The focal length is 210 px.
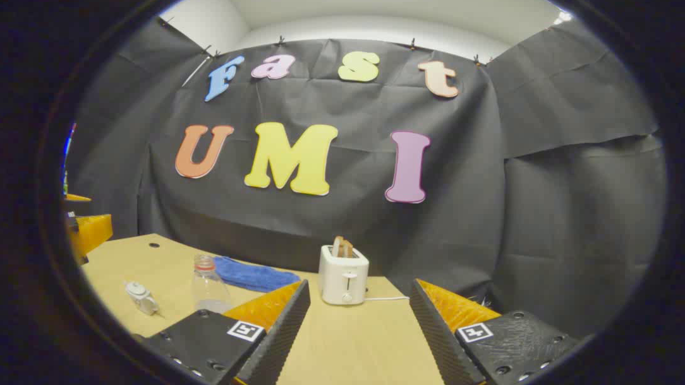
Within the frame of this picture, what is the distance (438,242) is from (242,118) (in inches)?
42.00

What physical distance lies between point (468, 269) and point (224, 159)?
113.8 centimetres

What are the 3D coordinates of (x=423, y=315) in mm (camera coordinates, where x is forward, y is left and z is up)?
(99, -48, -89)

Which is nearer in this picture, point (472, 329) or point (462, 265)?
point (472, 329)

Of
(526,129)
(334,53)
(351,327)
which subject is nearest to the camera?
(351,327)

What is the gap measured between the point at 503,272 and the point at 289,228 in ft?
2.642

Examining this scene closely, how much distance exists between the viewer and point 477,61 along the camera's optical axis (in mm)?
763

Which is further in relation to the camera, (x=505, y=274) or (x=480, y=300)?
(x=480, y=300)

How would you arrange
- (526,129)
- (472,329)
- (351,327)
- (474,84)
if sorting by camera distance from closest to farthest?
(472,329), (351,327), (526,129), (474,84)

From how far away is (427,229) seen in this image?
28.78 inches

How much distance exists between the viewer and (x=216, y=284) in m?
0.222

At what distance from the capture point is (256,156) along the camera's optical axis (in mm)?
798

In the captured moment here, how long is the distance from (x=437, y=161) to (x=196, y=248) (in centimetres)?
115.9

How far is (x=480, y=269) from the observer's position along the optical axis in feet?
1.867

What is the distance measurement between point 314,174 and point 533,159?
2.666ft

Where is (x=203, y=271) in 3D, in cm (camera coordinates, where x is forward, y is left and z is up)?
(21.6, 20.1, -12.3)

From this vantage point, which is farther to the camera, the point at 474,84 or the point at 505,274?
the point at 474,84

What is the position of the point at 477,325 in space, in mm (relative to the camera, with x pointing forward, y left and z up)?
(58, -60, -71)

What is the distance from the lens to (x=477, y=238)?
611 millimetres

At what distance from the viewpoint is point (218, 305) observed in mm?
205

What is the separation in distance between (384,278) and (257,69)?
4.580 ft

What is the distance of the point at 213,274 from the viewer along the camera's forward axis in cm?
22.8

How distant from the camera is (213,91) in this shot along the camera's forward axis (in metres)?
0.899
